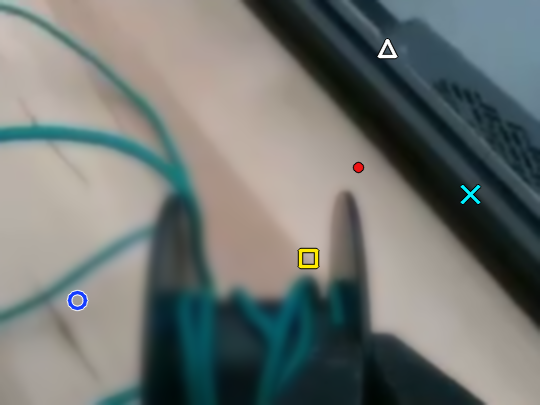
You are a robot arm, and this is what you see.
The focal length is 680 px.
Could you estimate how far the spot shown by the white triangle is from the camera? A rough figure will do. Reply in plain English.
That's 0.25 m.
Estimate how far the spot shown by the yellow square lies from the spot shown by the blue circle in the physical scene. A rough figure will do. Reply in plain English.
It's about 0.07 m.
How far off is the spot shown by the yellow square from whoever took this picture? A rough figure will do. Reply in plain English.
The spot shown by the yellow square sits about 0.21 m away.
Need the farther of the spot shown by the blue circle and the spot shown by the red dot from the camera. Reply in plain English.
The spot shown by the red dot, by depth.
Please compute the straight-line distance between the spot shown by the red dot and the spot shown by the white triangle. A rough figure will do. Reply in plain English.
About 0.05 m apart.
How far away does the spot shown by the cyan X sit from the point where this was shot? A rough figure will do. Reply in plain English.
Depth: 0.22 m.
